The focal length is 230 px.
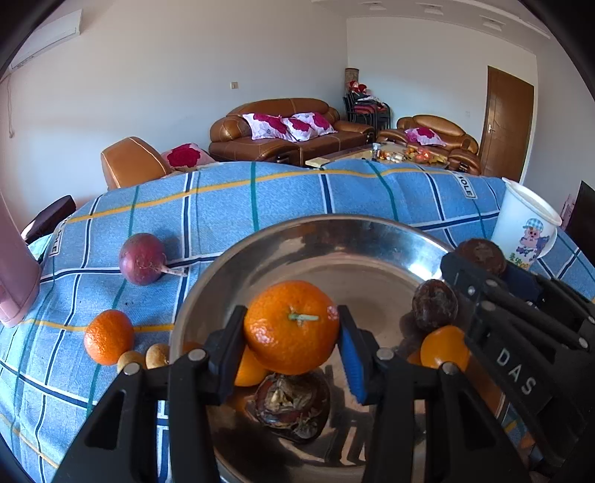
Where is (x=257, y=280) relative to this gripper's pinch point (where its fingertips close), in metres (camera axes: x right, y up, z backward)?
(-0.028, 0.013, -0.060)

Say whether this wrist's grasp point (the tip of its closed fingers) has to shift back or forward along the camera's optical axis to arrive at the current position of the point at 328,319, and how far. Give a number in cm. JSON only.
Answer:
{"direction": "back", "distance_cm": 3.5}

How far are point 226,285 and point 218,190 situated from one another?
0.398 feet

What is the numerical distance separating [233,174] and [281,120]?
2353 millimetres

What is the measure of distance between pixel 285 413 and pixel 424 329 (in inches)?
4.59

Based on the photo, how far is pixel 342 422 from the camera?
0.109 metres

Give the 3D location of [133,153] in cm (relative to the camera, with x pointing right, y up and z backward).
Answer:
(-83.0, 53.2, -90.2)

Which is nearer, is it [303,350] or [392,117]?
[303,350]

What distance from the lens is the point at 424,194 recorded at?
0.829 ft

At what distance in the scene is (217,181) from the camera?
0.241 meters

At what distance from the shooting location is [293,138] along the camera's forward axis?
213.8 cm

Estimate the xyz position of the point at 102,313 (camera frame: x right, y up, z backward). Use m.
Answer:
(-0.145, -0.045, -0.126)

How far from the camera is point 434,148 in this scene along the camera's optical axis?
2350 millimetres

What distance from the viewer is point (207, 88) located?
6.142 ft

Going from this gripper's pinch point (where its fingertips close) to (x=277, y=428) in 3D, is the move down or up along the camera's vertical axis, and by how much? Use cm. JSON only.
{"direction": "down", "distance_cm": 5.5}

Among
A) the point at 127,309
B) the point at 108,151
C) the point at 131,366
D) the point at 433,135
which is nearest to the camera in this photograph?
the point at 131,366

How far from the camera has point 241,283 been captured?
180 mm

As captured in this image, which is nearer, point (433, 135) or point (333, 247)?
point (333, 247)

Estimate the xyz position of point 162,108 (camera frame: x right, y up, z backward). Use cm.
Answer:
(-127.5, 144.9, -165.6)

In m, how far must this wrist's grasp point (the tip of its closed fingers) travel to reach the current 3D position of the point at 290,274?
0.074

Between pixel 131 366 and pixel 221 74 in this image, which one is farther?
pixel 221 74

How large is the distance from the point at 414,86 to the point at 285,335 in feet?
14.170

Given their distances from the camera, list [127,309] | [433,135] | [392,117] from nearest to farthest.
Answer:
[127,309], [433,135], [392,117]

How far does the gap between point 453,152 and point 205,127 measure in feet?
10.124

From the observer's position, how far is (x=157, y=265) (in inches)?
7.42

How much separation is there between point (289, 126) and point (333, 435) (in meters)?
2.529

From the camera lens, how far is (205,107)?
1.979 metres
